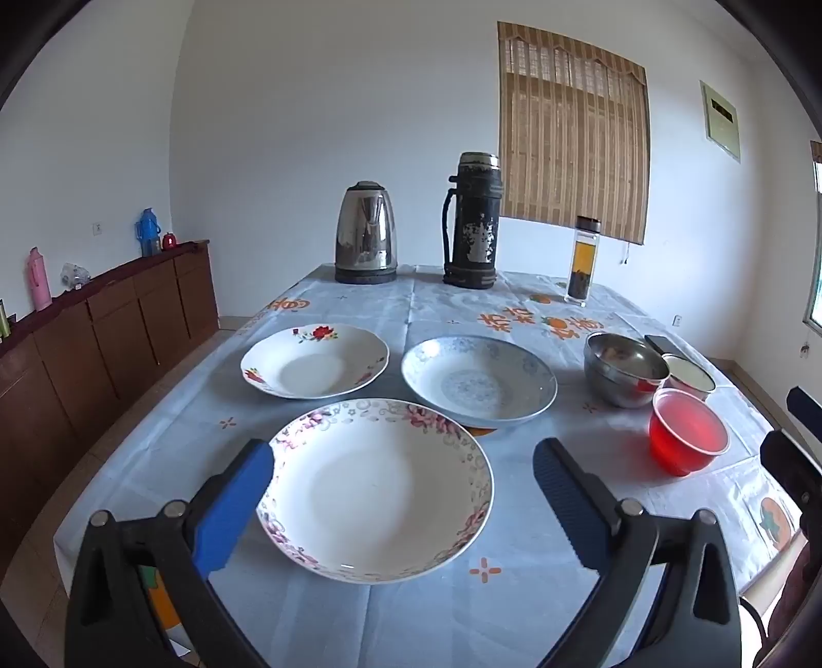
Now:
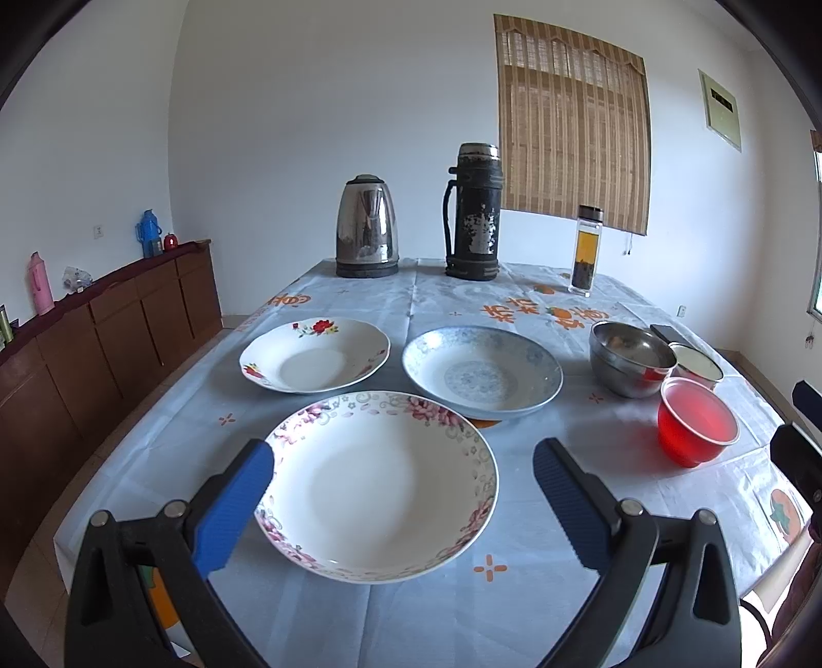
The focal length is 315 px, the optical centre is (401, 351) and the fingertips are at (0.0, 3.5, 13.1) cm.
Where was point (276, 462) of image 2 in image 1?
[277, 465]
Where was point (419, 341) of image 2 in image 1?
[417, 349]
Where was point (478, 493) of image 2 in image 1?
[474, 498]
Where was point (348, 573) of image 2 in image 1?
[349, 573]
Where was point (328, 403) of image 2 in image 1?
[329, 409]
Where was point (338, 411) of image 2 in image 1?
[339, 417]
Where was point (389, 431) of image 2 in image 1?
[387, 438]
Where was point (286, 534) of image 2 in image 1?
[289, 536]
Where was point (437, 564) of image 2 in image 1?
[435, 566]
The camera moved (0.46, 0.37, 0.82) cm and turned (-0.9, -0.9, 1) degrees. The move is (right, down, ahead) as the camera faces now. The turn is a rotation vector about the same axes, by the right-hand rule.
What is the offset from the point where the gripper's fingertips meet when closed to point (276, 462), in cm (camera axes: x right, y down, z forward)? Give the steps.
Same point in image 1: (277, 465)
Lens distortion: too large to triangulate
Depth ≈ 22.0 cm
Right of the camera ≈ -9.7 cm
Down from the camera ≈ 8.6 cm
From the fingertips = (right, down, depth) - fingertips = (-9.7, 8.6, 22.0) - (0.0, 3.5, 13.1) = (-9.7, 5.1, 8.9) cm
Between the fingers? no
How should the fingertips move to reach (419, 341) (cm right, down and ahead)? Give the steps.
Same point in image 1: (417, 349)
Lens distortion: small
With the camera's turn undone = (417, 349) rotated by (0.9, 0.9, -1) degrees = (422, 344)
Shift in x = 422 - 419 = 3 px, too small to triangulate
Depth ≈ 37.5 cm
Right of the camera = (x - centre x) × depth / focal length = (419 - 401) × 37.5 / 315 = 2.1 cm
Down from the camera = (y - centre y) × depth / focal length = (341 - 351) × 37.5 / 315 = -1.2 cm
From the fingertips = (right, down, depth) - fingertips = (2.1, -1.2, 37.5) - (0.0, 3.5, 13.1) = (2.1, -4.7, 24.4) cm
Between the fingers? no
